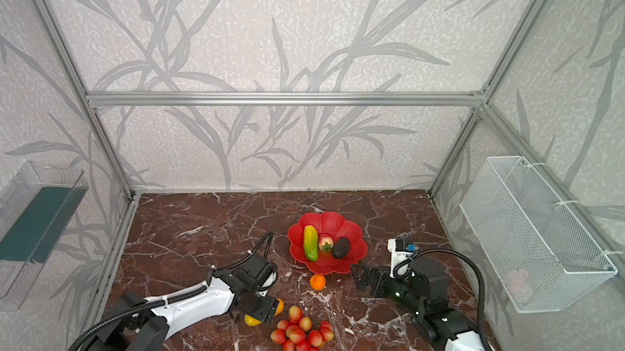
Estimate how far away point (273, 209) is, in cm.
118.4
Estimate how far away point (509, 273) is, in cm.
76.8
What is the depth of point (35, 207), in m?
0.758
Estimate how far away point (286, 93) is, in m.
0.972
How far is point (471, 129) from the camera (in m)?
1.035
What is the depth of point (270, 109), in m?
1.015
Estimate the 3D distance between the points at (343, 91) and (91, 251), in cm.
94.0
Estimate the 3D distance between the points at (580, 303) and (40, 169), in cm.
127.5
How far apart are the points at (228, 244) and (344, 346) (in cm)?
48.1
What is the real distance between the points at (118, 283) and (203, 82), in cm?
66.5
